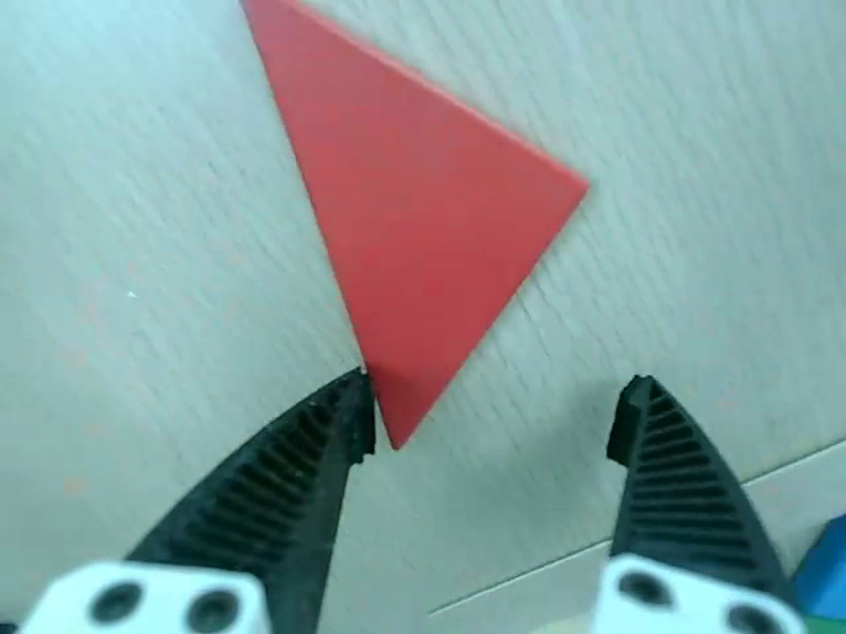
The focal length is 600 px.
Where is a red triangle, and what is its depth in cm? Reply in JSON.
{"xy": [410, 251], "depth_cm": 11.7}
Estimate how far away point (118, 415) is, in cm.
13.9
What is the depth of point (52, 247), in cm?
12.3
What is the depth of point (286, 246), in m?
0.122
